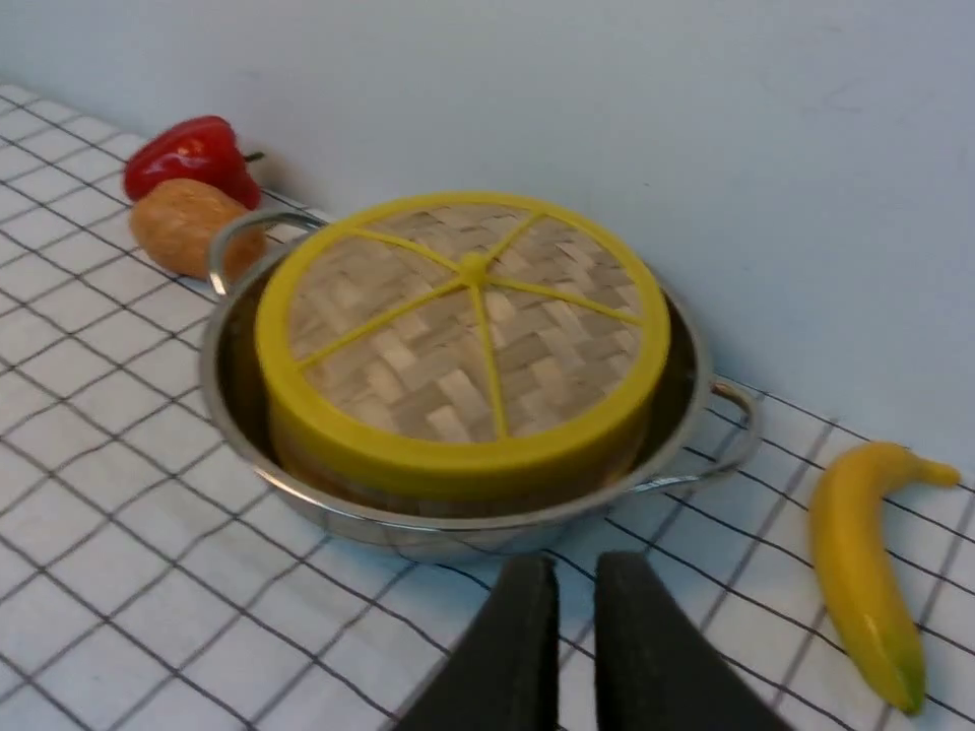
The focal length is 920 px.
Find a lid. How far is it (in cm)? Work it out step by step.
Pixel: (463, 316)
Edge pixels: (258, 331), (668, 331)
Size in the image = 668 - 258 = 410 px
Real size ≈ 21.4 cm
Distance = focal length · real size / size in the image = 920 · 21.4 / 410 = 48.0 cm
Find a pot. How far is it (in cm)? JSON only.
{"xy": [418, 536], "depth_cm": 42.9}
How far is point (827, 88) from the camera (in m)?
0.477
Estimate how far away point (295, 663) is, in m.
0.436
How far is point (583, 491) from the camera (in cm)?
45.5
